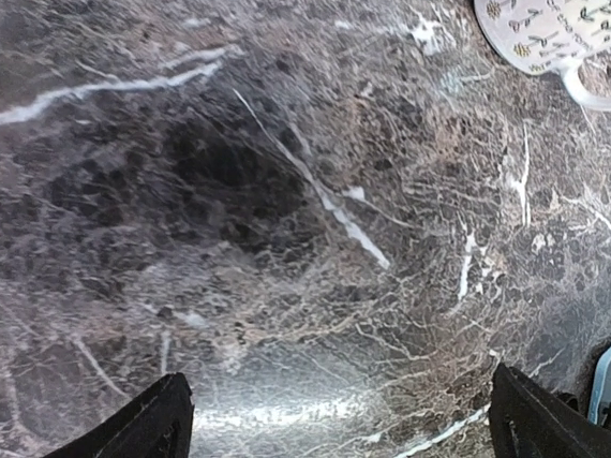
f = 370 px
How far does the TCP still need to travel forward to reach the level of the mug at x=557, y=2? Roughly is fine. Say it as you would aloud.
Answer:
Thirteen centimetres.
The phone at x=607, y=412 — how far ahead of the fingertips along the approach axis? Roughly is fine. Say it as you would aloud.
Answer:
Nine centimetres.
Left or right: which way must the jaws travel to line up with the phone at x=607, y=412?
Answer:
Right.
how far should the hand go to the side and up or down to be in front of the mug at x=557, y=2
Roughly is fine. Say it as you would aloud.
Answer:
Twelve centimetres right and twelve centimetres up.
